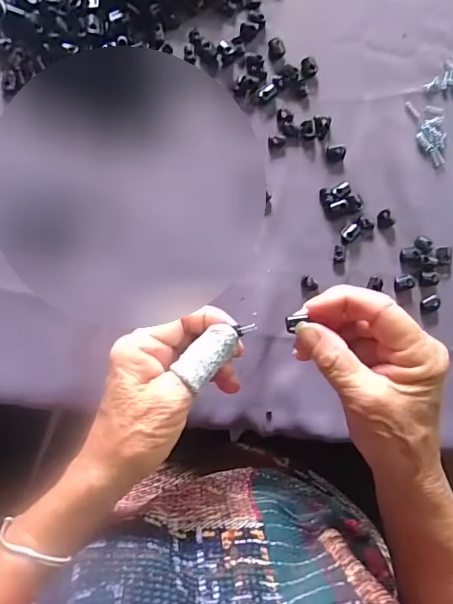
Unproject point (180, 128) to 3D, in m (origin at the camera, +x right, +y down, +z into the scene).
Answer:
(-0.038, -0.141, 0.359)

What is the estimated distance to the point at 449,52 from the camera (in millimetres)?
386

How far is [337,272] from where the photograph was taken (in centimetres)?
35.9

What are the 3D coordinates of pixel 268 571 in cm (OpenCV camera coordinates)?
(2.5, 16.0, 26.2)

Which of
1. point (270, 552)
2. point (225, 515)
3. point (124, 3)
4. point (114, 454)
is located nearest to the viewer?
point (114, 454)

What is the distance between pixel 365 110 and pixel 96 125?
0.728 feet

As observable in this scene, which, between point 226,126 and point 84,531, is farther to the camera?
point 226,126

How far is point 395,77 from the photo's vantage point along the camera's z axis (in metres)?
0.375

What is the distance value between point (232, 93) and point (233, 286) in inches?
6.28

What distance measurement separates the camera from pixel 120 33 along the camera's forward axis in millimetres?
340

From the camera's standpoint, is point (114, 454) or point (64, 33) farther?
point (64, 33)

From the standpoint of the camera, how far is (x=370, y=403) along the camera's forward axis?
0.243m

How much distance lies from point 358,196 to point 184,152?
0.481ft

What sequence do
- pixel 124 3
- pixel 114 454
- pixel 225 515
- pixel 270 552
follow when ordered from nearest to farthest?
pixel 114 454
pixel 270 552
pixel 225 515
pixel 124 3

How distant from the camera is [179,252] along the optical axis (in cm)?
35.8

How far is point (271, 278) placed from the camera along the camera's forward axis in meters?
0.351

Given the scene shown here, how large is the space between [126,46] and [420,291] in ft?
0.998

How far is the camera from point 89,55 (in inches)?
13.17

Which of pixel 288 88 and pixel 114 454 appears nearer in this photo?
pixel 114 454

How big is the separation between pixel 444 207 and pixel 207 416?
0.263m

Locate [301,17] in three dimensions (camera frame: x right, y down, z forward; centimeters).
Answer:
(6.4, -24.1, 37.4)

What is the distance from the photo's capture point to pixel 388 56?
377 mm

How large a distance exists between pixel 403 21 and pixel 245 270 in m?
0.259
